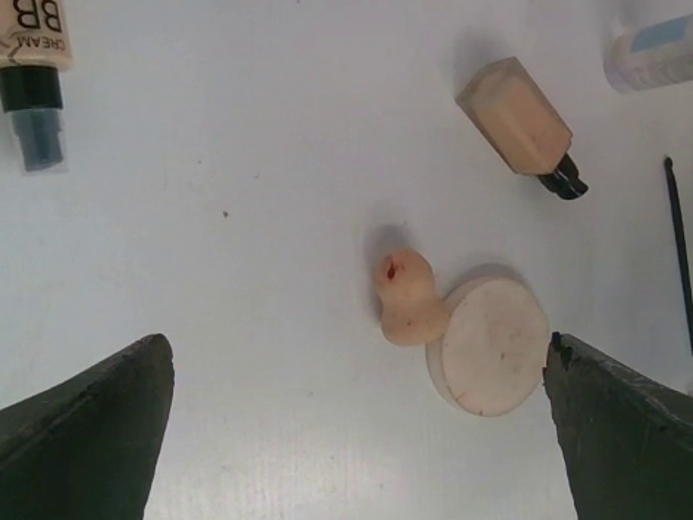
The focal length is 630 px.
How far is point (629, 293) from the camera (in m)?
0.465
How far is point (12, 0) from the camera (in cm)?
23.8
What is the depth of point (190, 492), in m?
0.320
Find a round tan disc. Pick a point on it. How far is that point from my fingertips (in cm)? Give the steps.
Where the fingertips would meet: at (357, 348), depth ~ 14.9 cm
Round tan disc: at (488, 357), depth ~ 39.0 cm
Forward = object depth - fingertip depth = 39.0 - 14.9 = 24.1 cm
Right of the fingertips ~ 7.8 cm
Down from the fingertips ~ 3.5 cm
Distance = sqrt(forward**2 + right**2 + down**2) = sqrt(24.1**2 + 7.8**2 + 3.5**2) = 25.6 cm
